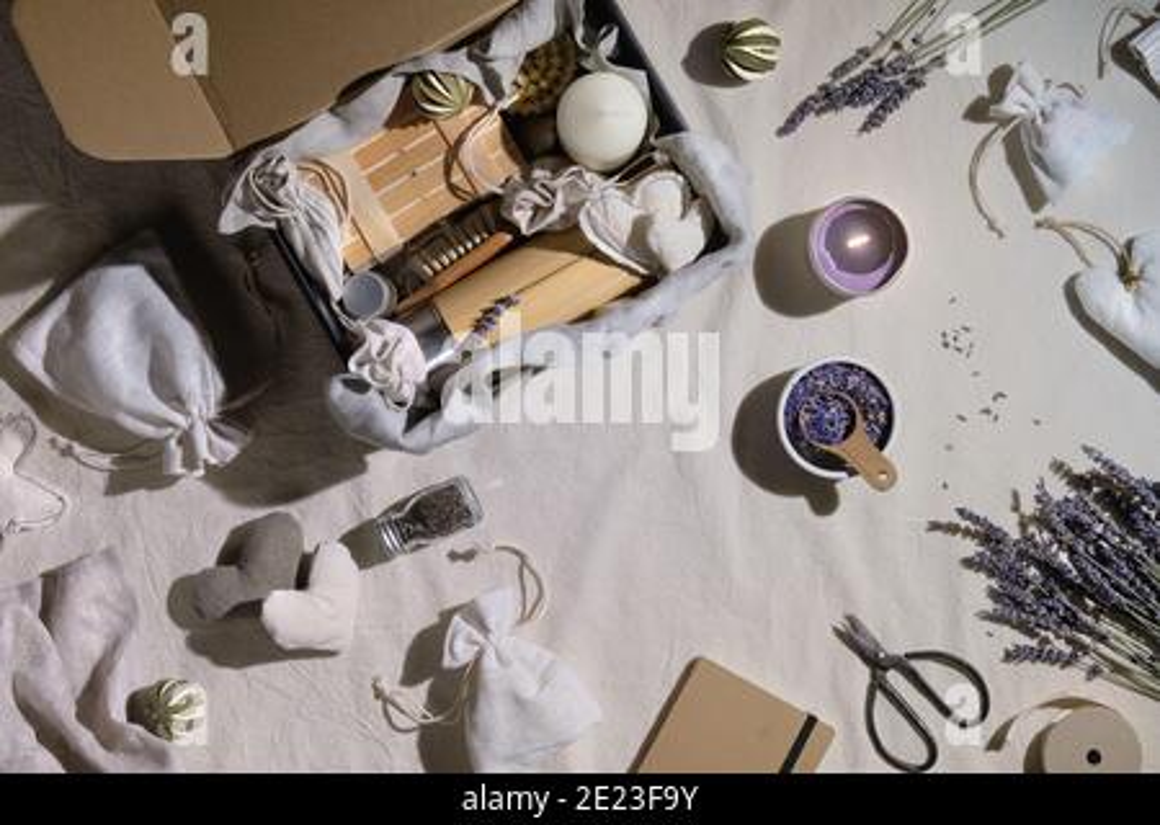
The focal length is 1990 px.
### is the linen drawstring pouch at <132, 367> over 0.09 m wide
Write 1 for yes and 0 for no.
1

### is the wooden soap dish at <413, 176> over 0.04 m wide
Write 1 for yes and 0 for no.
1

